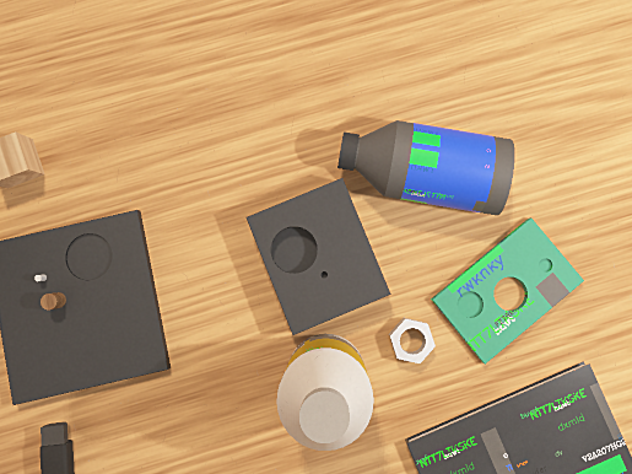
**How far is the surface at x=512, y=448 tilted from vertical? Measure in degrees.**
approx. 90 degrees

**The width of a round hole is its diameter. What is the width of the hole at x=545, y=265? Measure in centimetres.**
approx. 1 cm

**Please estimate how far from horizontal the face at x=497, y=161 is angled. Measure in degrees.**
approx. 12 degrees

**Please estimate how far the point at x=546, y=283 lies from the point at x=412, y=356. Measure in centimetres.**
approx. 13 cm

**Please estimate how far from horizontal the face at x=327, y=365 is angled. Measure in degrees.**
approx. 60 degrees

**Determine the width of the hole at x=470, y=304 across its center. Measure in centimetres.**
approx. 2 cm

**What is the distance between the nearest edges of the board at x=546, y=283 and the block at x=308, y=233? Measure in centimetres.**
approx. 4 cm

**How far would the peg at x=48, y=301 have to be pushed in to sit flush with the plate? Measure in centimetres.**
approx. 2 cm

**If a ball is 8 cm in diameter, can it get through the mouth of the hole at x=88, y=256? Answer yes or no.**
no

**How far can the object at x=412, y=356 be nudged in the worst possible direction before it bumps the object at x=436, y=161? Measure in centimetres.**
approx. 9 cm

